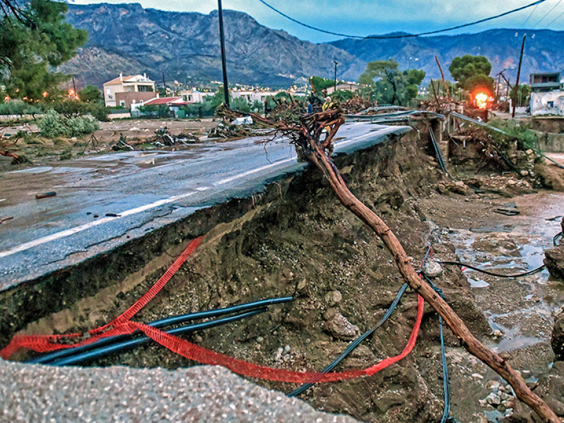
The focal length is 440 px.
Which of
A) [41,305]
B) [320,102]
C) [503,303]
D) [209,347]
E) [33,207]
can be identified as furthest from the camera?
[503,303]

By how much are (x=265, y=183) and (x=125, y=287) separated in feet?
9.59

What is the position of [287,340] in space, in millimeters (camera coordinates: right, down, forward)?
(60, 1388, 4730)

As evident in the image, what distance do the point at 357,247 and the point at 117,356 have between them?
4.98 meters

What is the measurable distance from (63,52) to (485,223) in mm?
12785

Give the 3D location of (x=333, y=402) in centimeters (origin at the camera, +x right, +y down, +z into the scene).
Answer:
(51, 188, 430)

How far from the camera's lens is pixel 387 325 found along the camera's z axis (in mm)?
5986

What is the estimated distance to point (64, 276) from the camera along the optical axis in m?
3.40

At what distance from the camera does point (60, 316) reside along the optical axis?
3.28 m

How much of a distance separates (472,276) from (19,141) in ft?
53.1

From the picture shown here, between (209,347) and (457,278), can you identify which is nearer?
(209,347)

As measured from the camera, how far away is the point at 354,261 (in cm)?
721

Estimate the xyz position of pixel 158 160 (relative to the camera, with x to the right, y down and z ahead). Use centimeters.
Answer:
(-271, -113, 980)

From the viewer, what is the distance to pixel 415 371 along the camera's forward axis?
5.35 m

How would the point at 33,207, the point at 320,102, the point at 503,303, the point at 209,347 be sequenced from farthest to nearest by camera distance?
the point at 503,303 → the point at 320,102 → the point at 33,207 → the point at 209,347

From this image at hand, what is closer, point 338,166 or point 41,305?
point 41,305

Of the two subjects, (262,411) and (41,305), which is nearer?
(262,411)

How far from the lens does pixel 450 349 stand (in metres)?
6.27

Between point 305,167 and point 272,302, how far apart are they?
3000 millimetres

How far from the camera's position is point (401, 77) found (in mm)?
37498

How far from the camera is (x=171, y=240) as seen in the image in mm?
4376

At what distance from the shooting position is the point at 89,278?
11.7ft

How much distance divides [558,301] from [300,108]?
6115 millimetres
